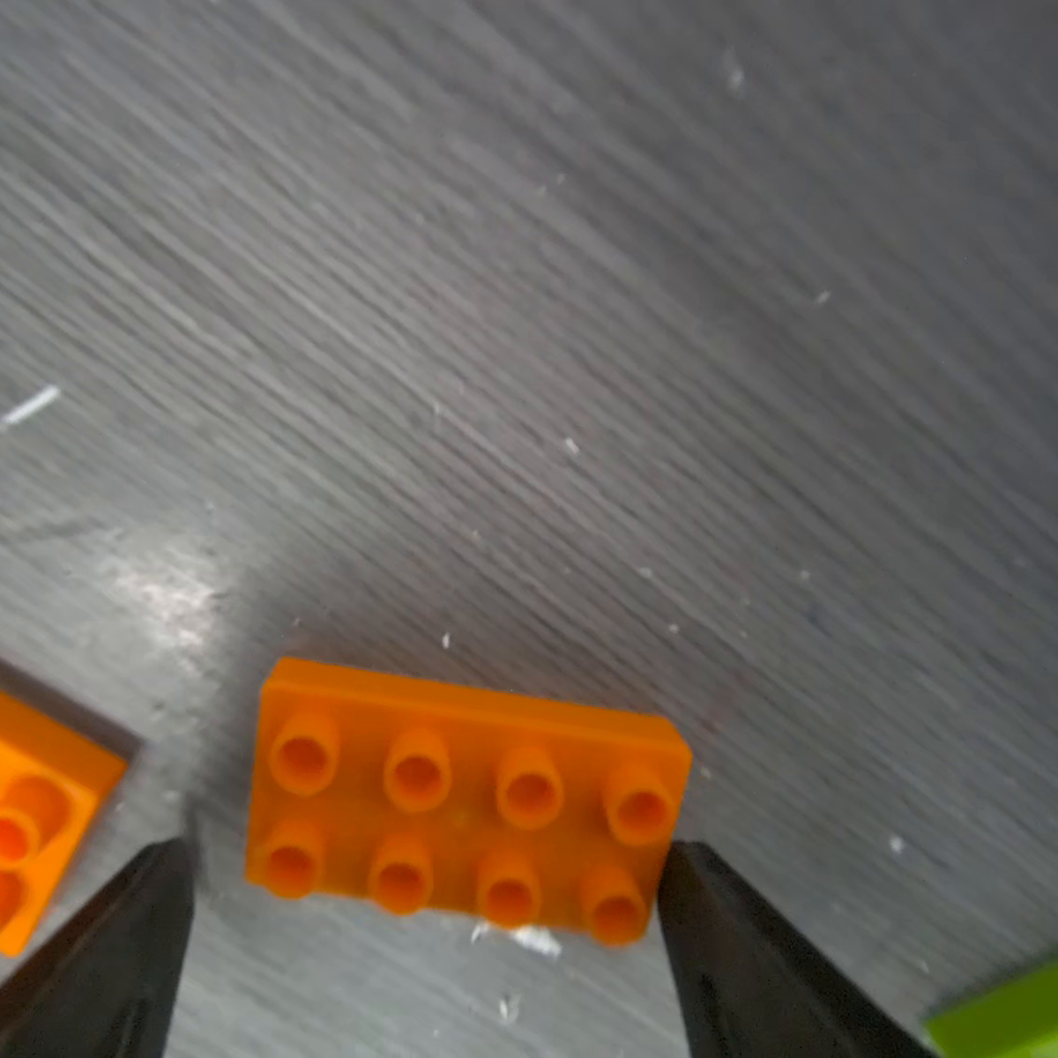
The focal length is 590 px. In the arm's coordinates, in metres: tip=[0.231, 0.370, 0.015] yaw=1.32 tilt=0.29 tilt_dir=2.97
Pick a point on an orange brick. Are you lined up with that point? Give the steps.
Orange brick: pixel (465, 807)
Where the gripper would land: (448, 870)
Error right in the picture ≈ 0.003 m
Error up in the picture ≈ 0.017 m
Picture right, in the arm's axes = (cos(yaw), sin(yaw)) = (cos(1.32), sin(1.32)) = (0.248, 0.969)
Picture up, in the arm's axes = (-sin(yaw), cos(yaw)) = (-0.969, 0.248)
Move = error right × picture right + error up × picture up = 0.003 × (0.248, 0.969) + 0.017 × (-0.969, 0.248) = (-0.016, 0.007) m
Goal = tip + move = (0.231, 0.370) + (-0.016, 0.007) = (0.215, 0.377) m
Length of the move = √((-0.016)² + 0.007²) = 0.017 m
Lined up (within 0.02 m)? 0.017 < 0.02, so yes
